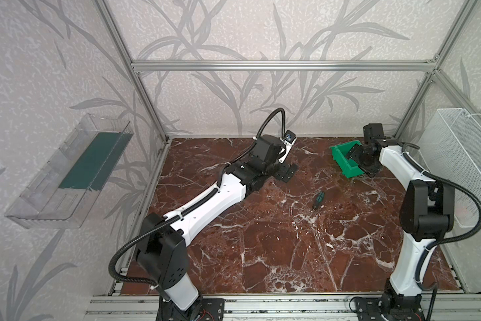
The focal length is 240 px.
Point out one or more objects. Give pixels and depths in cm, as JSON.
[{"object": "green black screwdriver", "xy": [321, 196], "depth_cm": 99.7}]
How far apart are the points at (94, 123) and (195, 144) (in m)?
0.474
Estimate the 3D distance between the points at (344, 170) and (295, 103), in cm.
38.0
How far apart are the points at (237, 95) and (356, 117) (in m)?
0.586
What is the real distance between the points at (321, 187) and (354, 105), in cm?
42.3
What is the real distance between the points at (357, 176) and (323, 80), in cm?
44.8
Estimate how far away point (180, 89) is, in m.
1.066
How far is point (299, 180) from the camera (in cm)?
106.9
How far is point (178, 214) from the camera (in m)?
0.462
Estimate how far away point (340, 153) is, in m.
1.074
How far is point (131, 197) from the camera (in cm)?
100.4
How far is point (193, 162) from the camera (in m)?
1.140
